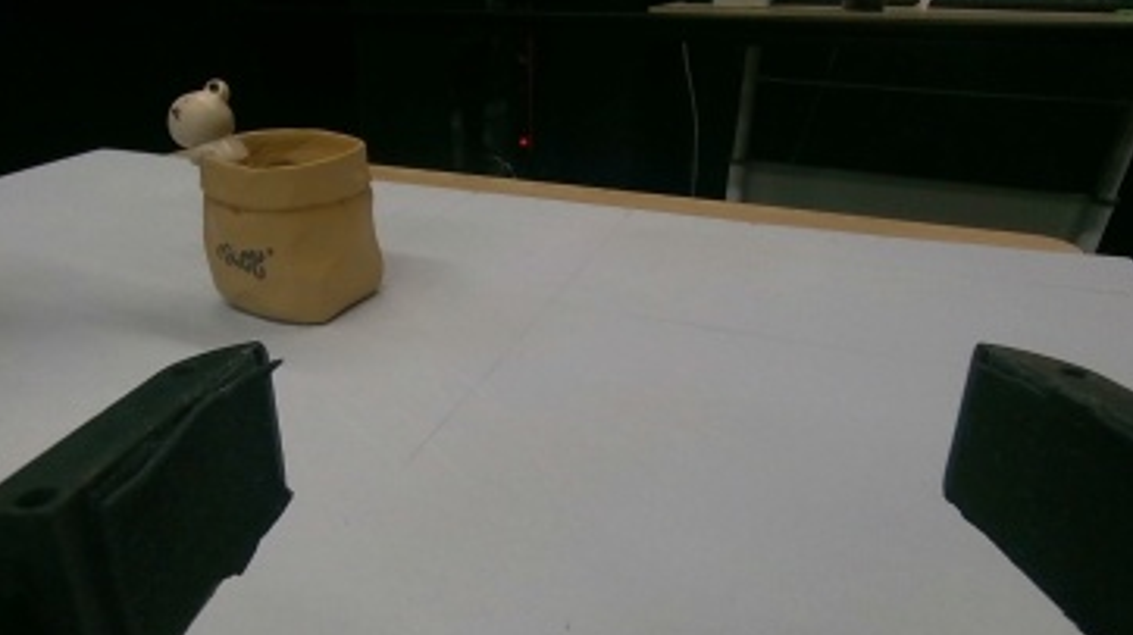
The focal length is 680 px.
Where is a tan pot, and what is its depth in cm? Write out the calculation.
Pixel: (286, 223)
Edge pixels: (204, 233), (372, 220)
Size in the image = sqrt((372 - 204)**2 + (233 - 220)**2) = 169 px
Real size ~ 7.8 cm
Depth = focal length * real size / size in the image = 680 * 7.8 / 169 = 31.4 cm
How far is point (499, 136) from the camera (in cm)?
205.1
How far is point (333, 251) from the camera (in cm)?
31.5
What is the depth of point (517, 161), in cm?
208.2
